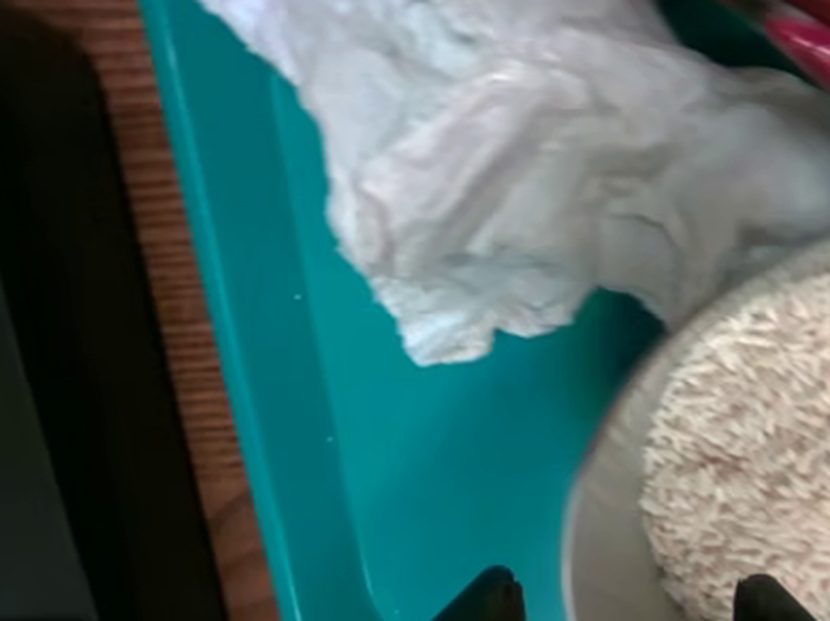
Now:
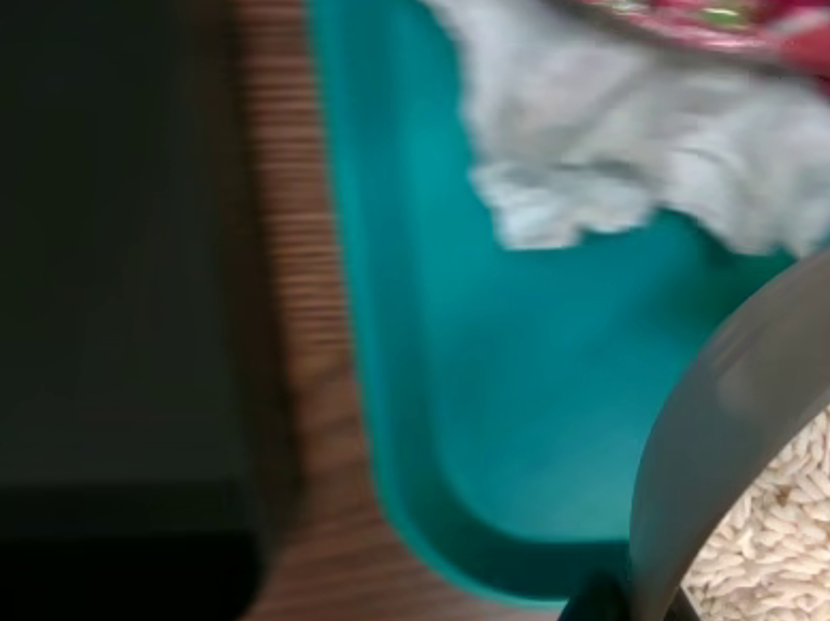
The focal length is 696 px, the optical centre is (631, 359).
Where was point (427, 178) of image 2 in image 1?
[326, 277]
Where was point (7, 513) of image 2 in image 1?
out of view
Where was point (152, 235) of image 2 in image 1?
[49, 353]
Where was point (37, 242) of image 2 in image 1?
out of view
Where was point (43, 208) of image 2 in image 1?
out of view
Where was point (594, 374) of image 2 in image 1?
[536, 496]
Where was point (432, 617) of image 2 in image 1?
out of view
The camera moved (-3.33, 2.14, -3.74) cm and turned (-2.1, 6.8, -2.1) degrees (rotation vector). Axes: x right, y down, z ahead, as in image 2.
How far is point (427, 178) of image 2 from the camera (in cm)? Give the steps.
In image 1: (326, 277)
Lens distortion: small
Corrected for the turn = (326, 277) rotated by (2.1, -6.8, 2.1) degrees = (224, 232)
Parallax in x = 224 - 427 = -203 px
Pixels from centre = 224 - 631 = -407 px
Depth = (focal length × move right - pixels from centre × move ahead) / parallax = (696 × (-3.33) - (-407) × (-3.74)) / (-203) = (-2317.68 - 1522.18) / (-203) = -3839.86 / (-203) = 18.9 cm
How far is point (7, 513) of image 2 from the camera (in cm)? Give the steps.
In image 1: out of view, so can't triangulate
Depth by eye ≈ 21.6 cm
